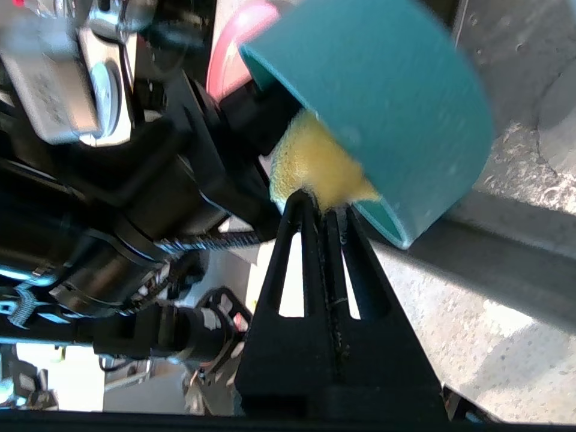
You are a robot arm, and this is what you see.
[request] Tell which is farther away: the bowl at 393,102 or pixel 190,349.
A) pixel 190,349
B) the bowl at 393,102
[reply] A)
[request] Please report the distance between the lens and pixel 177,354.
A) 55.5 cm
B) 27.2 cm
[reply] A)
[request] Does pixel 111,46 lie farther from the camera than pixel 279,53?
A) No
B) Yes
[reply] B)
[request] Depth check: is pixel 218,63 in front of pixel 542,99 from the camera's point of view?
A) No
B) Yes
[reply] A)
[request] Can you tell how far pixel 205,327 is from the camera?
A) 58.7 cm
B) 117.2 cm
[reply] A)
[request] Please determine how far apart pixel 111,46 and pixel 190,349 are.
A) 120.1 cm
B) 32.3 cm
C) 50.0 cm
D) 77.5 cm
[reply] D)
